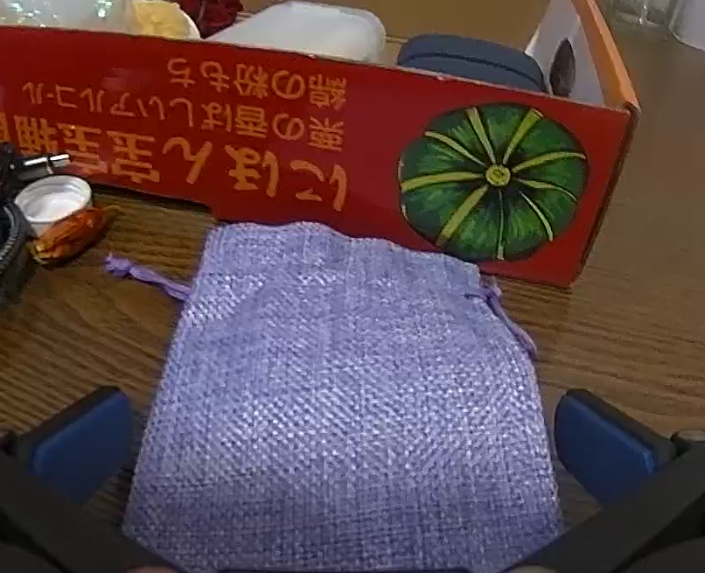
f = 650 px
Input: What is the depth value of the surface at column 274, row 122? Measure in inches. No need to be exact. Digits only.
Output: 8
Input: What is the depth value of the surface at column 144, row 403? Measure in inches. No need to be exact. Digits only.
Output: 7
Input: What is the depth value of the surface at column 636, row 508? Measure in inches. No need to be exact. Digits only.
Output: 3
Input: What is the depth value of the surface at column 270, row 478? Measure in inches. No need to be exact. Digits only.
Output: 5
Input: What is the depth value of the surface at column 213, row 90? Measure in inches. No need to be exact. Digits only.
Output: 8
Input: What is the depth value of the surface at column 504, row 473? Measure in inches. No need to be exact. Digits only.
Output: 5
